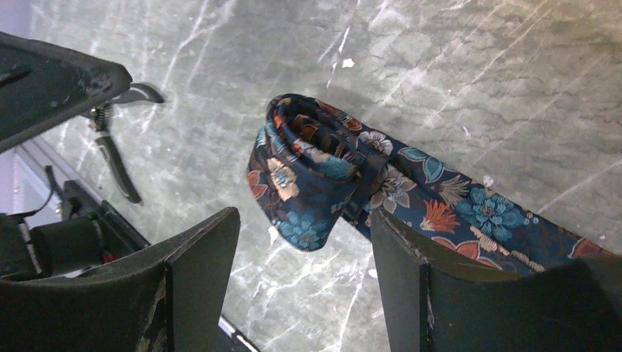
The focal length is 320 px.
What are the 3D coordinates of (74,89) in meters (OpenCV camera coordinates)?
(-0.109, -0.038, 0.142)

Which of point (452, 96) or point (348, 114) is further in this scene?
point (348, 114)

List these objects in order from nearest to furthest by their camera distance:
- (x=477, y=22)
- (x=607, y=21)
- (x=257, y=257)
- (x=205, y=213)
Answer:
1. (x=607, y=21)
2. (x=477, y=22)
3. (x=257, y=257)
4. (x=205, y=213)

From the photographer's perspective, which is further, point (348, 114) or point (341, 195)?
point (348, 114)

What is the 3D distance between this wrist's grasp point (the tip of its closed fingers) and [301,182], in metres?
0.021

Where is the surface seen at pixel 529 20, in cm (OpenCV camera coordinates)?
(10.6, -7.6, 15.7)

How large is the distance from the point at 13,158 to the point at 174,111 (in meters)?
0.456

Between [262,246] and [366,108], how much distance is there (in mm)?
144

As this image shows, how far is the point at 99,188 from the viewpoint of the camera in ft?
1.343

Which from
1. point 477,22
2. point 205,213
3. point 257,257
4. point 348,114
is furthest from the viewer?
point 205,213

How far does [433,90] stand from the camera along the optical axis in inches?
7.25

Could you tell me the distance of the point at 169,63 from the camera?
11.99 inches

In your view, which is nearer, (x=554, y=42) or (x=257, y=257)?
(x=554, y=42)

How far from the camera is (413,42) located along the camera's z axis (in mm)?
186

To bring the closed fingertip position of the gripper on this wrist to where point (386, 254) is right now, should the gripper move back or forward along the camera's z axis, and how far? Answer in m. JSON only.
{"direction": "back", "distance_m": 0.033}

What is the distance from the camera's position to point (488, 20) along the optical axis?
165mm

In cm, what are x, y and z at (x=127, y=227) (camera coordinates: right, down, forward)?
(-22.8, 6.4, 38.2)

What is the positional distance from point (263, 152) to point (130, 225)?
0.287m

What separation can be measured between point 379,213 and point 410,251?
43mm

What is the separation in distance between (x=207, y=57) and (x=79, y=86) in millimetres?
148

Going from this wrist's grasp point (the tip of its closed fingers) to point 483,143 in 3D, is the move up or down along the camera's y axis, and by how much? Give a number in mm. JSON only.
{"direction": "up", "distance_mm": 36}

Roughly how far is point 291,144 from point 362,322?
0.470 ft

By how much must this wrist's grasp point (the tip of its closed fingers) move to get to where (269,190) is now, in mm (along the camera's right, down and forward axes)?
(-22, -9, 37)

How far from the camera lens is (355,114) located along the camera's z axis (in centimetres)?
21.1

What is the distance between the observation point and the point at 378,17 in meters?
0.195

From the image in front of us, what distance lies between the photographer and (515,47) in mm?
161

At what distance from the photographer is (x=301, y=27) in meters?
0.225
